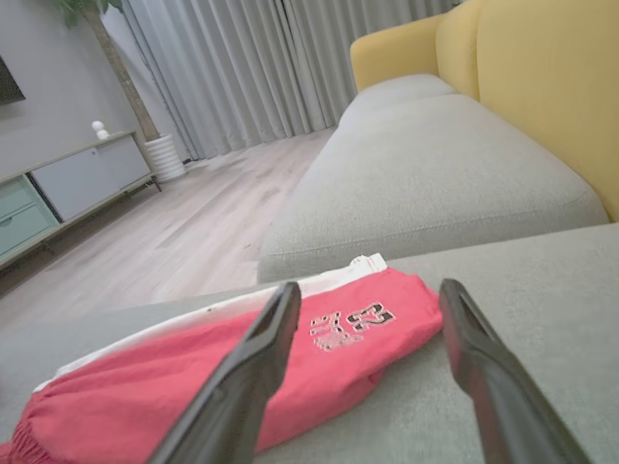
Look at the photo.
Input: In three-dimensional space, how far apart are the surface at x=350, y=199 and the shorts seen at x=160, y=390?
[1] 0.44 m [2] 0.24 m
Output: [1] 0.44 m
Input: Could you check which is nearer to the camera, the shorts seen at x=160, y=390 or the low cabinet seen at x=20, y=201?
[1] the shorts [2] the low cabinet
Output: [1] the shorts
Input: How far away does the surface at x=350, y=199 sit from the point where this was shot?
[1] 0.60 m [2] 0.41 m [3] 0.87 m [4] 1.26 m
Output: [1] 0.60 m
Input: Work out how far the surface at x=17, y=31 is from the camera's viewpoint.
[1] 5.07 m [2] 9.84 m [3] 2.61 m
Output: [3] 2.61 m
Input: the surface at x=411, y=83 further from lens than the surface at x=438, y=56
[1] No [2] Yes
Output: [1] No
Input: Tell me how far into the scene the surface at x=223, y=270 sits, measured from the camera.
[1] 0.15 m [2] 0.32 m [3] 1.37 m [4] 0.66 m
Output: [3] 1.37 m
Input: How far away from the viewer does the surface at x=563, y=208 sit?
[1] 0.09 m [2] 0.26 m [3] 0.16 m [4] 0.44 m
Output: [4] 0.44 m
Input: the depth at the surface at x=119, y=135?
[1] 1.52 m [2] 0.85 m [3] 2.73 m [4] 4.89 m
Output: [3] 2.73 m
